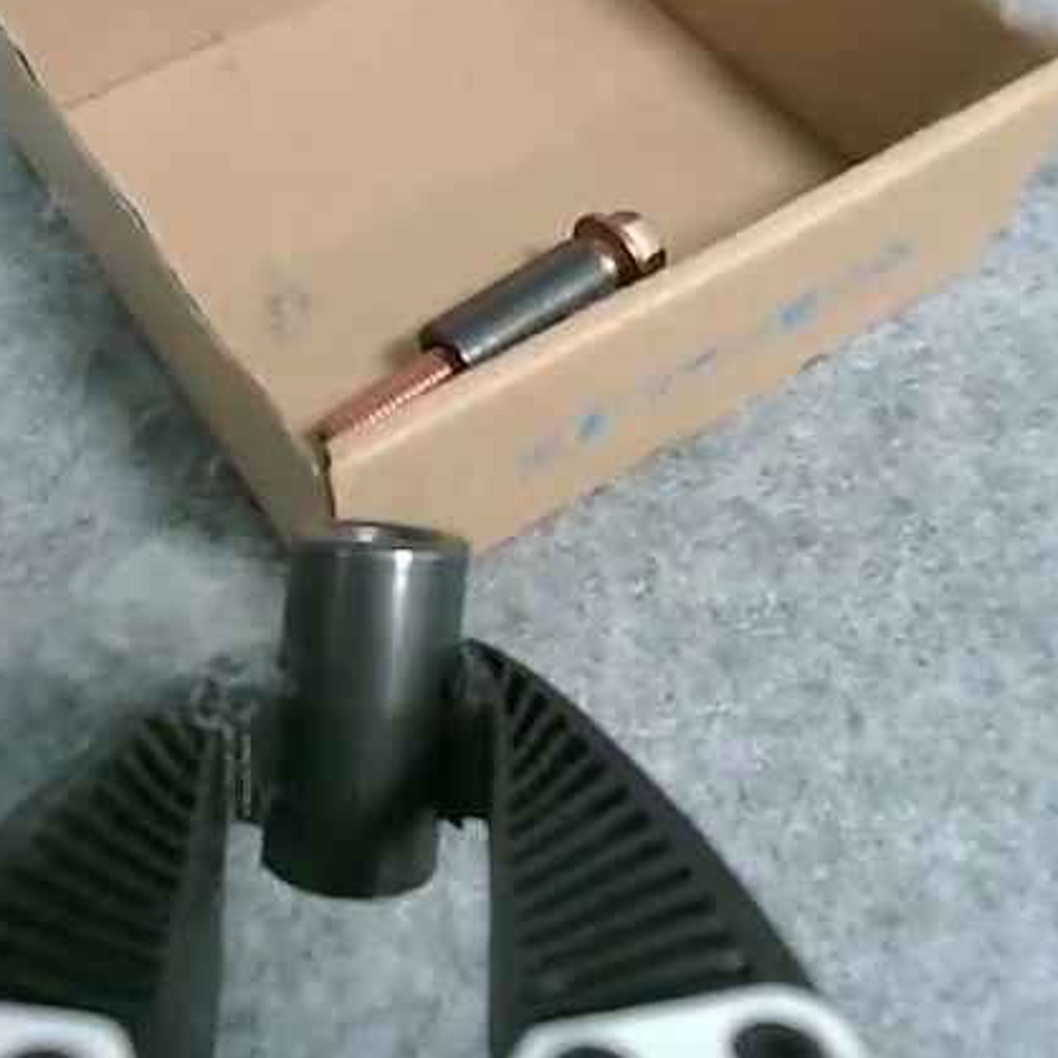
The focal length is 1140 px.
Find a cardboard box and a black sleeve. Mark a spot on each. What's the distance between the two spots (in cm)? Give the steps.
Cardboard box: at (727, 342), depth ≈ 18.9 cm
Black sleeve: at (360, 697), depth ≈ 12.2 cm
Offset in the image plane ≈ 7.2 cm
Depth offset = 18.9 − 12.2 = 6.7 cm
Straight-line distance = √(offset in the image plane² + depth offset²) = √(7.2² + 6.7²) = 9.8 cm
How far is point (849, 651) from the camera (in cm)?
18.8
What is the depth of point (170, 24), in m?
0.26
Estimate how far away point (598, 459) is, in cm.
19.4
